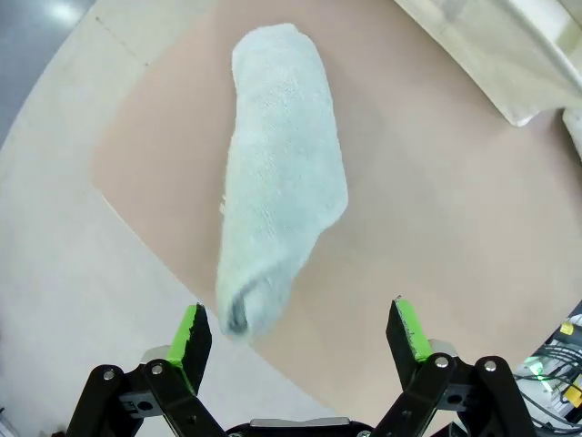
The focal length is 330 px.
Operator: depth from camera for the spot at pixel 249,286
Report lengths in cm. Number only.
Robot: 13.3
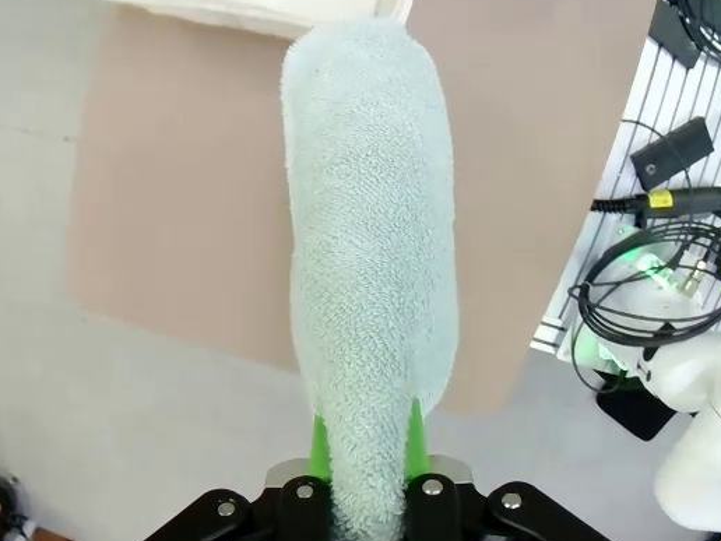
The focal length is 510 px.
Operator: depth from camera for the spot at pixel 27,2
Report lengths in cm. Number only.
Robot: 121.2
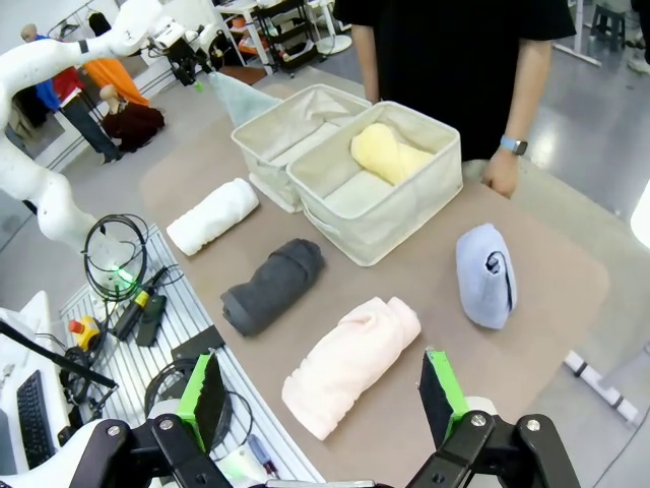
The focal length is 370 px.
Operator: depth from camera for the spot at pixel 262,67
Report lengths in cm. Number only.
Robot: 333.3
